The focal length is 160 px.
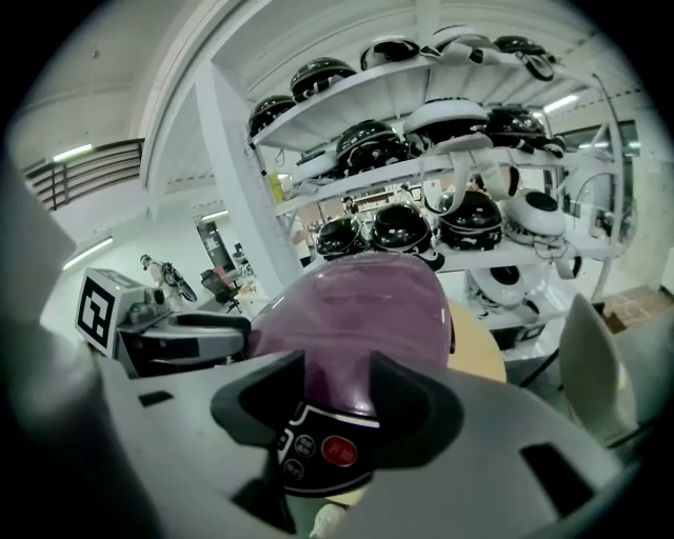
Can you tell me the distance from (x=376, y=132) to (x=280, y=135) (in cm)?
53.0

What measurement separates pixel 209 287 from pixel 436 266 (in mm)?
3777

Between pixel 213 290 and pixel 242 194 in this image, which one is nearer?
pixel 242 194

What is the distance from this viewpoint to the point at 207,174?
7.316ft

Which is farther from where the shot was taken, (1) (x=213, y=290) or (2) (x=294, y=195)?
(1) (x=213, y=290)

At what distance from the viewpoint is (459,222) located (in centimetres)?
60.1

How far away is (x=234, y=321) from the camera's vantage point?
0.169 meters

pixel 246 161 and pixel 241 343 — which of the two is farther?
pixel 246 161

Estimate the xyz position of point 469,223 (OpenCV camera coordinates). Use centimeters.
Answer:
(56.8, -20.5, 56.1)

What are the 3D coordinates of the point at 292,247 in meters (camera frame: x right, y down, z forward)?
(-0.289, -0.145, 0.976)

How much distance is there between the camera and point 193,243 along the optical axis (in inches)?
117.58

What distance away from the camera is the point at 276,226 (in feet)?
2.881

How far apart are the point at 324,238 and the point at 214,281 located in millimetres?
3288

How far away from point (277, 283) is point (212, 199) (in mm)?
4411

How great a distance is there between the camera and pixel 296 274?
1026 millimetres

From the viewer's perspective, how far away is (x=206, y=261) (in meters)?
3.267

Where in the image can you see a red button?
[340,450]

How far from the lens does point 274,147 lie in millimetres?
815
